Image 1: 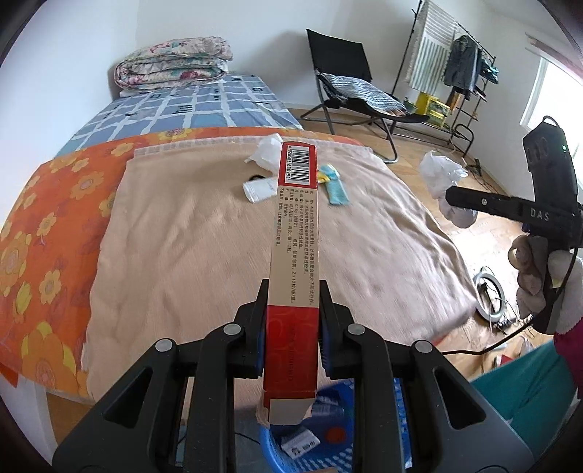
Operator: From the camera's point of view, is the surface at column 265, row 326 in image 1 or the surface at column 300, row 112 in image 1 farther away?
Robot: surface at column 300, row 112 in image 1
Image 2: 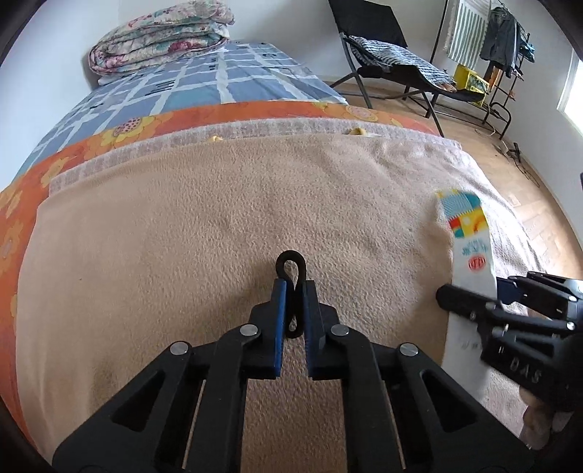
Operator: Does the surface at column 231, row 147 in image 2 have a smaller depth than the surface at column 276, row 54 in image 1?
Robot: Yes.
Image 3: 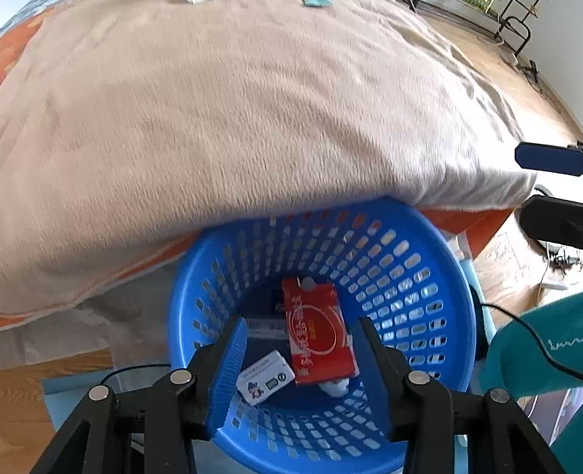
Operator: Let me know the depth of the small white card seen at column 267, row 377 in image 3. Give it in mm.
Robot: 301
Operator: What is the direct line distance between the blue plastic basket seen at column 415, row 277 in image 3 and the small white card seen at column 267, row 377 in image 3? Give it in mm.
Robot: 202
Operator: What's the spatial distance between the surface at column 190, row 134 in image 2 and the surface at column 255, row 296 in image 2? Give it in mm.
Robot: 188
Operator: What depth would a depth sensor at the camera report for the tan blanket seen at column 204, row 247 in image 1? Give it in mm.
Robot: 293
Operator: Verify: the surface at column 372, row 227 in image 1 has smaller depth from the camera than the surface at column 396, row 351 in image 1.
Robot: No.
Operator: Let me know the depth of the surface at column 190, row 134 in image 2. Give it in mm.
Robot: 210
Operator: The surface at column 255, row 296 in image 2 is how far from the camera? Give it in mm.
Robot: 125
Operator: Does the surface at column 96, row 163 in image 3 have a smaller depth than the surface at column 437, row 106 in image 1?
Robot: Yes.
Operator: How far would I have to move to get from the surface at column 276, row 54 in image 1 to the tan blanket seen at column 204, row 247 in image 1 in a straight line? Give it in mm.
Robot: 1833
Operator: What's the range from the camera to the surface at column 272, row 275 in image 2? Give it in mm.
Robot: 134
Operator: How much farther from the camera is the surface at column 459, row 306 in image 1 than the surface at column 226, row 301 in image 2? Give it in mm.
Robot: 198
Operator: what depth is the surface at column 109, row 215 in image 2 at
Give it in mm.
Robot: 143
